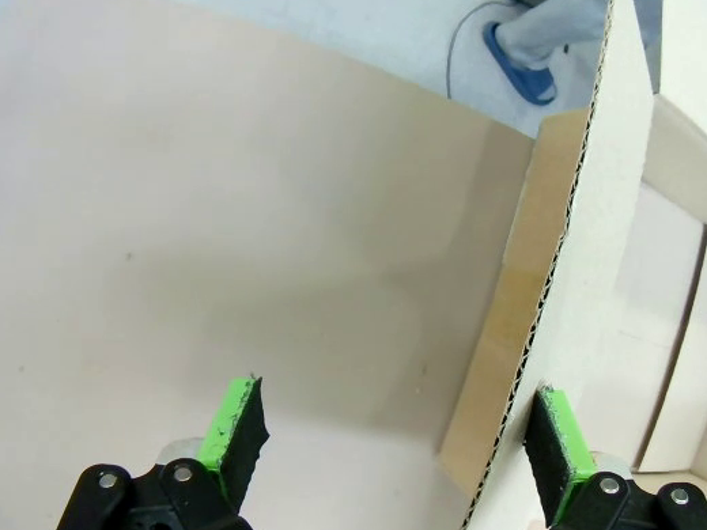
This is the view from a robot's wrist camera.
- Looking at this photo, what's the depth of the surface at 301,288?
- About 11.1 inches
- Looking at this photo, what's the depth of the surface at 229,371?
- About 10.8 inches
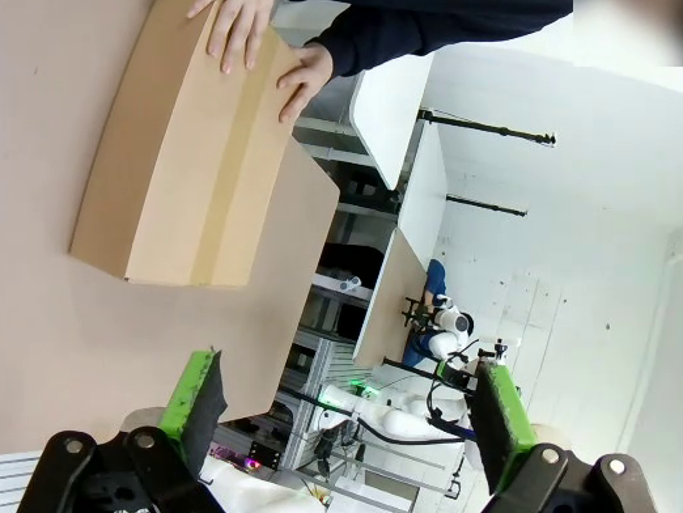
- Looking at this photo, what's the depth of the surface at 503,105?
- About 88.2 inches
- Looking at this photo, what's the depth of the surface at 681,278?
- About 102.2 inches
